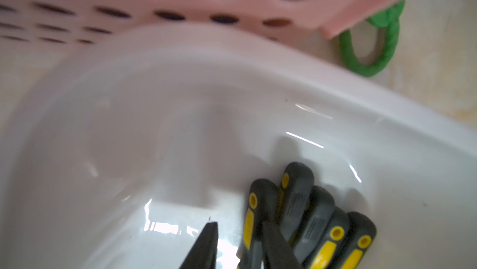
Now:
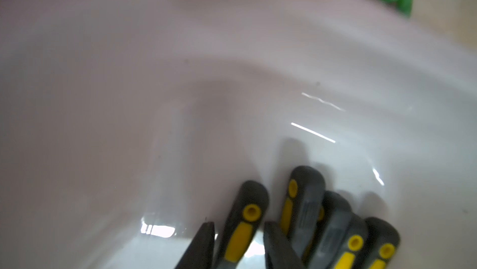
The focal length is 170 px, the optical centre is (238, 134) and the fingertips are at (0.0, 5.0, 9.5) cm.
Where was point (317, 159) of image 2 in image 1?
[307, 156]
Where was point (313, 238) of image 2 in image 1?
[299, 225]
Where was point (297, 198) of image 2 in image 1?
[287, 189]
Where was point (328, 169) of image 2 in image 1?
[316, 165]
